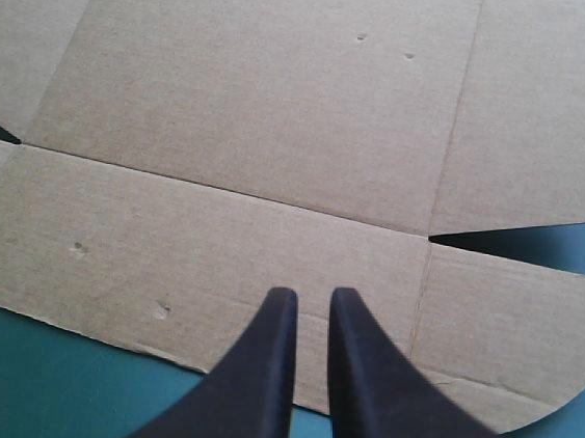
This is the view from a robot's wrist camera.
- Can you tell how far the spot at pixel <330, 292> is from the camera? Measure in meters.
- The distance from the camera to the spot at pixel <330, 292> is 0.274 meters.
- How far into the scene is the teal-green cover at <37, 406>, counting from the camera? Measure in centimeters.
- The distance between the lens and the teal-green cover at <37, 406> is 26.8 centimeters.
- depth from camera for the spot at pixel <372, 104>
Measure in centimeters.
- The camera sees the spot at pixel <372, 104> at a depth of 30.5 centimeters.
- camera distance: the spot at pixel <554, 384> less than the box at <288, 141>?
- yes
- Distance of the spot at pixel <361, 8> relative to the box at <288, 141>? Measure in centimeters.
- The spot at pixel <361, 8> lies at a distance from the box at <288, 141> of about 10.1 centimeters.
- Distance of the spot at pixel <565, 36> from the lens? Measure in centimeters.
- From the viewpoint of this photo, the spot at pixel <565, 36> is 29.3 centimeters away.
